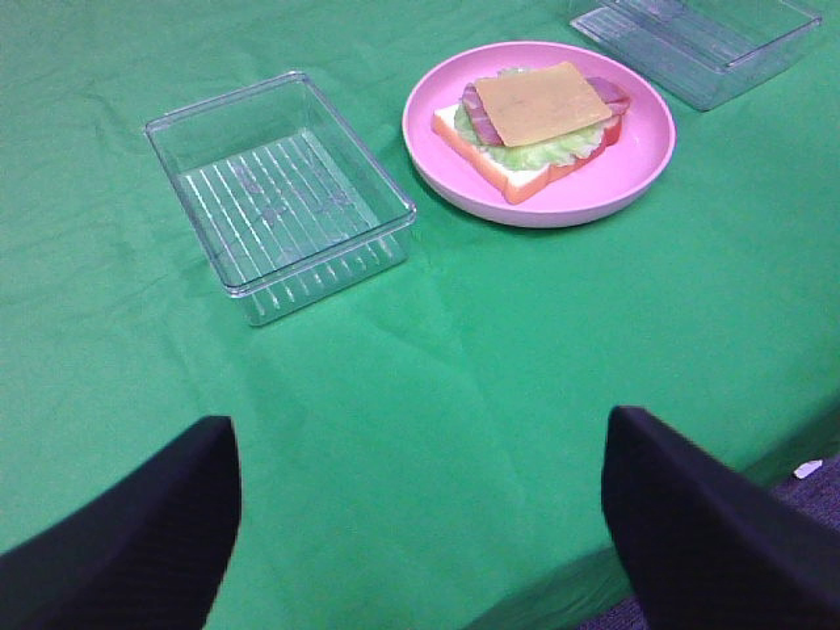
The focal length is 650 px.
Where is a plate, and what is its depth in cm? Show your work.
Position in the image: (608, 184)
Opposite edges: (403, 133), (675, 133)
Apparent size = 675 - 403 = 272 px
Physical size ≈ 20.8 cm
Depth = focal length · physical size / apparent size = 650 · 20.8 / 272 = 49.7 cm
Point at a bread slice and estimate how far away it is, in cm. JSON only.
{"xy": [517, 184], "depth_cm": 47.8}
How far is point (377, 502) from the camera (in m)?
0.357
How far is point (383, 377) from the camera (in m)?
0.405
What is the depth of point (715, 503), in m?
0.084
